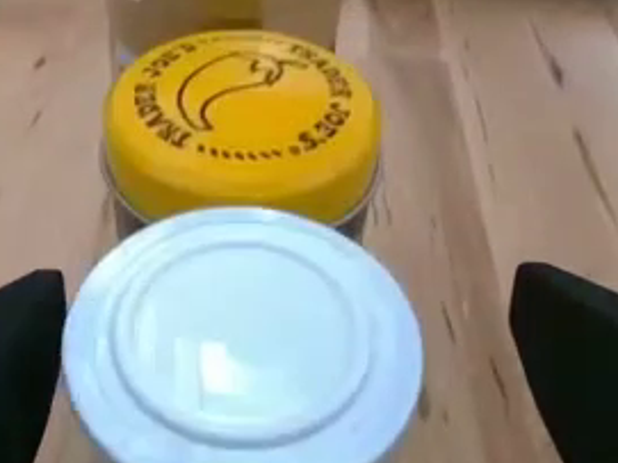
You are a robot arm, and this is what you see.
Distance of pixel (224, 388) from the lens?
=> 9.0 cm
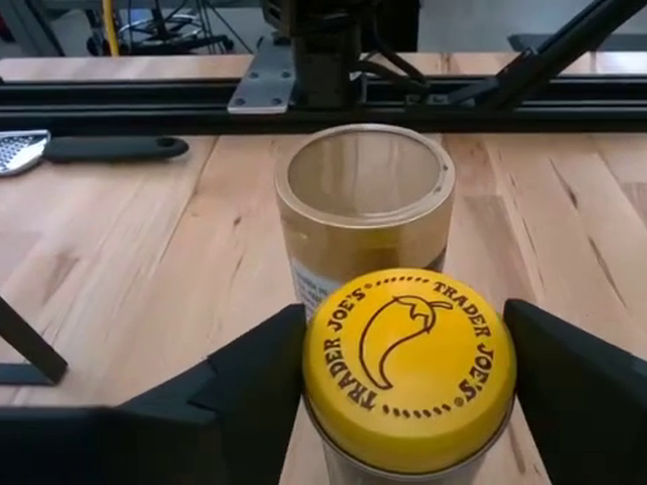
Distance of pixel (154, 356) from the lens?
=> 23.9 cm
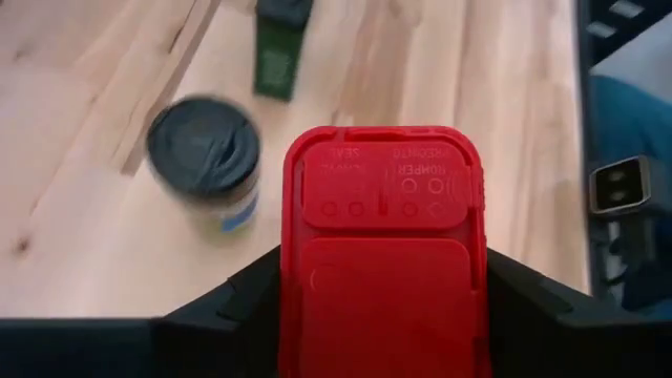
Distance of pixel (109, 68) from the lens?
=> 24.8 cm
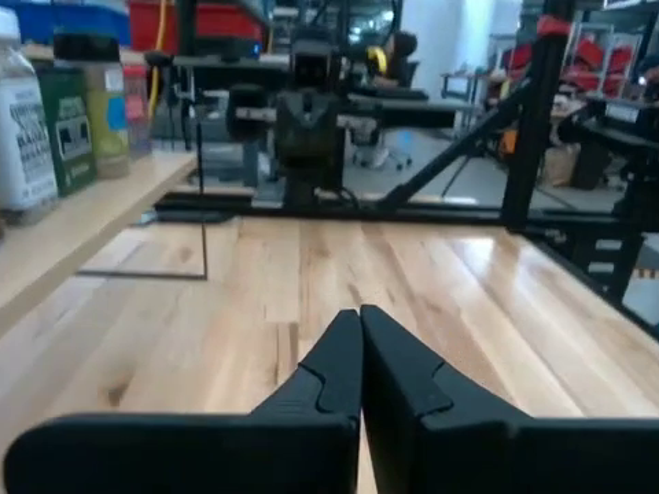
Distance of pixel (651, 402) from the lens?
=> 37.3 cm
